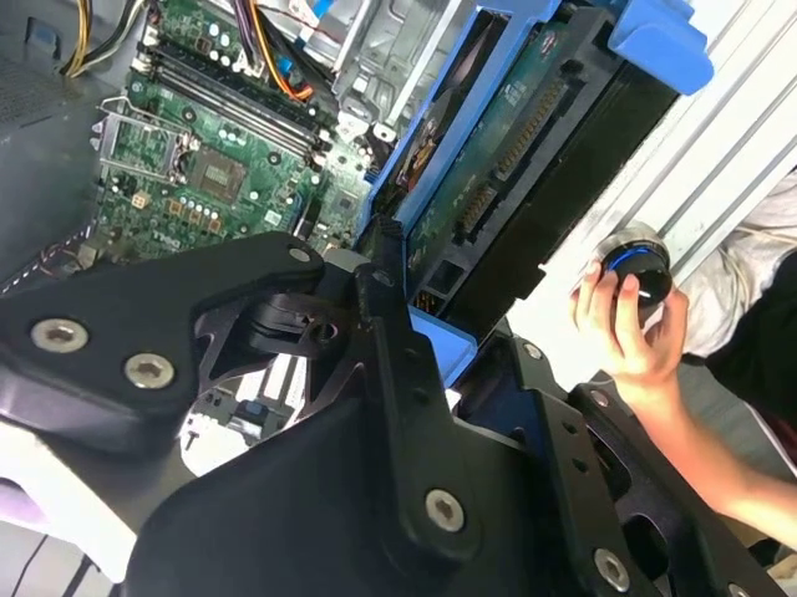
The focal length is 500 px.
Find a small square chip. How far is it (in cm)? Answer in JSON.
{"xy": [217, 174], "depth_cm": 42.7}
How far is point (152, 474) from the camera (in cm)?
6.5
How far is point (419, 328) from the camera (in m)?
0.117
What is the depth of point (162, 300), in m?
0.078
